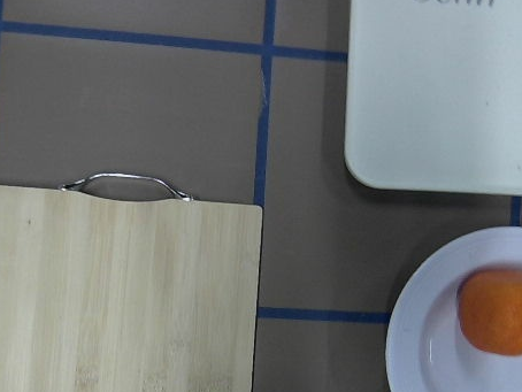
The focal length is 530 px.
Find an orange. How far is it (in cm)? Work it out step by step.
Location: (505, 304)
Edges: (506, 269), (506, 354)
Apparent size = 354 − 269 = 85 px
Actual size ≈ 7.2 cm
Depth = focal length × actual size / apparent size = 530 × 7.2 / 85 = 44.9 cm
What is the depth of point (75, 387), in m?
0.45
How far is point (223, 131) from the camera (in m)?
0.47
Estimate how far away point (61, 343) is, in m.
0.45
